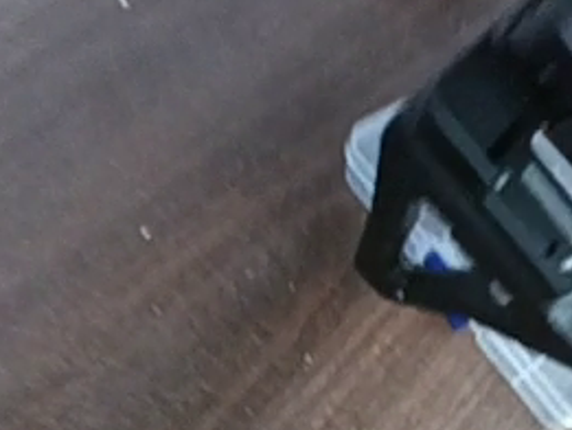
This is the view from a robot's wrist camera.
The picture puts point (428, 95) at a depth of 133 millimeters.
Between point (437, 231) and point (231, 246), the one lying at greater depth is point (231, 246).
The scene depth at point (161, 360) is 232 millimeters.
Ranking point (511, 257) and point (60, 268) by depth, the farther comes out as point (60, 268).
Seen from the camera, point (307, 60) lies at a depth of 295 millimeters.
